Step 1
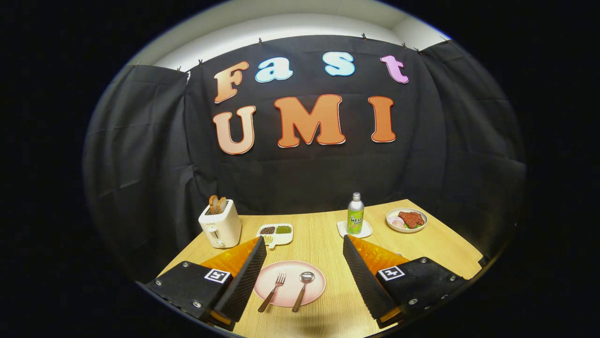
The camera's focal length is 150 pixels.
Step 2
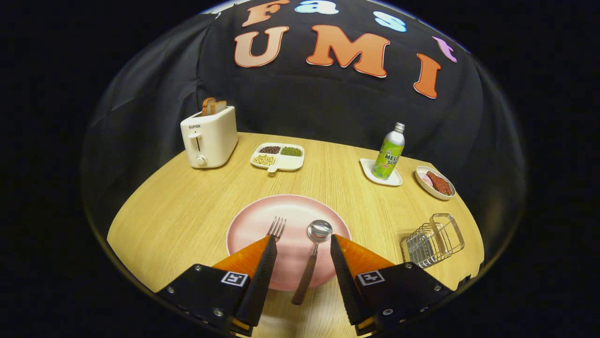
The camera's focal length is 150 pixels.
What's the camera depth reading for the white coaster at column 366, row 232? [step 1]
Approximately 54.2 centimetres.
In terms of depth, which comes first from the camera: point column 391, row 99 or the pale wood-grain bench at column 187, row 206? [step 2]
The pale wood-grain bench at column 187, row 206.
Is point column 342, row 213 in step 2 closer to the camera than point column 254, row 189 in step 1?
Yes.
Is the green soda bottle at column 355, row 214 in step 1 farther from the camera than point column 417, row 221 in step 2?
Yes.
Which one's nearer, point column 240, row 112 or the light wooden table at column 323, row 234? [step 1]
The light wooden table at column 323, row 234.
